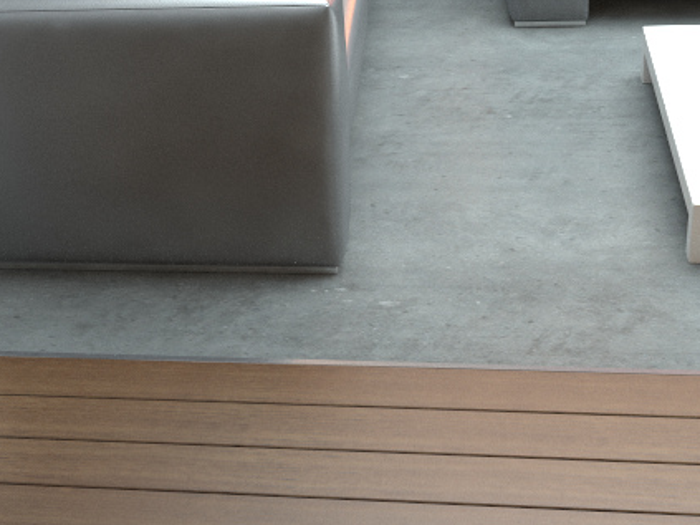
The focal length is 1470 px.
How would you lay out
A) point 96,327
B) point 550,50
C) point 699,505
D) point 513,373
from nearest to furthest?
point 699,505
point 513,373
point 96,327
point 550,50

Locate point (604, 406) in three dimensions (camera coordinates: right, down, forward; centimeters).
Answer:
(48, 27, 289)

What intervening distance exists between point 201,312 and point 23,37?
0.71 m

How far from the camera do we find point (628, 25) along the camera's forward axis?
4.51 metres

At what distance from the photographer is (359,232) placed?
3501 mm

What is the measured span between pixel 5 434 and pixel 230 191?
2.42ft

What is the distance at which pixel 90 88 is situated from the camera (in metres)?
3.10

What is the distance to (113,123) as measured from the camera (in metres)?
3.14

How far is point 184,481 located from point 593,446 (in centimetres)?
75

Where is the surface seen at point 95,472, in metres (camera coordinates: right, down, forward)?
(-0.48, 0.39, 2.74)

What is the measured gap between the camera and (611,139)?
12.7ft

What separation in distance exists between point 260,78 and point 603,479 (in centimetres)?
105

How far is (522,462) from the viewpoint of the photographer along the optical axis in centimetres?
275

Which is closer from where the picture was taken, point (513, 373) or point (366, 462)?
point (366, 462)

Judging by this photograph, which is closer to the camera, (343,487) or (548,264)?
(343,487)

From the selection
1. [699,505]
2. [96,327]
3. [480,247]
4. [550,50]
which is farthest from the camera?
[550,50]

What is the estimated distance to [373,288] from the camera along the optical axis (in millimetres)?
3290

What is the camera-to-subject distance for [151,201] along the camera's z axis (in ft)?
10.6

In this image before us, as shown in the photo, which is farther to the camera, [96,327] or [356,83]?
[356,83]

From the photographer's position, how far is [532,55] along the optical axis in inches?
171

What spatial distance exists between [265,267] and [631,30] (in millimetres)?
1682

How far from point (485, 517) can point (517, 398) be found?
353 millimetres

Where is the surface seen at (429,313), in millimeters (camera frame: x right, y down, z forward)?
(166, 108, 3201)
